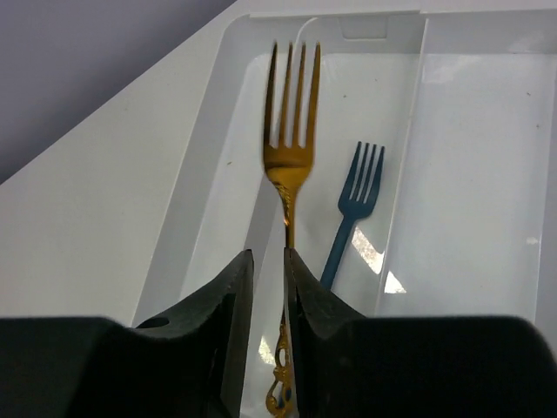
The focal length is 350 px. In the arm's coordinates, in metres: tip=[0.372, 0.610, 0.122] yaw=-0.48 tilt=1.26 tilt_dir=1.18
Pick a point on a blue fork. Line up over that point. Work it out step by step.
Blue fork: at (359, 198)
Going straight down, the gripper lands at: (309, 284)
Offset right in the picture ≈ 0.037 m
Offset up in the picture ≈ 0.051 m
Picture right, in the arm's axes = (cos(yaw), sin(yaw)) = (cos(-0.48), sin(-0.48)) = (0.887, -0.462)
Picture up, in the arm's axes = (-sin(yaw), cos(yaw)) = (0.462, 0.887)
Move = offset right × picture right + offset up × picture up = 0.037 × (0.887, -0.462) + 0.051 × (0.462, 0.887) = (0.056, 0.028) m
Goal = tip + move = (0.372, 0.610) + (0.056, 0.028) = (0.428, 0.638) m
Length of the move = √(0.056² + 0.028²) = 0.063 m
Lined up before the move (within 0.02 m)? 0.063 ≥ 0.02, so no
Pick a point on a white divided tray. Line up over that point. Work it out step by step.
White divided tray: at (451, 91)
Going straight down, the gripper lands at: (309, 284)
Offset right in the picture ≈ 0.104 m
Offset up in the picture ≈ 0.117 m
Picture right, in the arm's axes = (cos(yaw), sin(yaw)) = (cos(-0.48), sin(-0.48)) = (0.887, -0.462)
Picture up, in the arm's axes = (-sin(yaw), cos(yaw)) = (0.462, 0.887)
Move = offset right × picture right + offset up × picture up = 0.104 × (0.887, -0.462) + 0.117 × (0.462, 0.887) = (0.146, 0.056) m
Goal = tip + move = (0.372, 0.610) + (0.146, 0.056) = (0.518, 0.666) m
Length of the move = √(0.146² + 0.056²) = 0.156 m
Lined up before the move (within 0.02 m)? 0.156 ≥ 0.02, so no
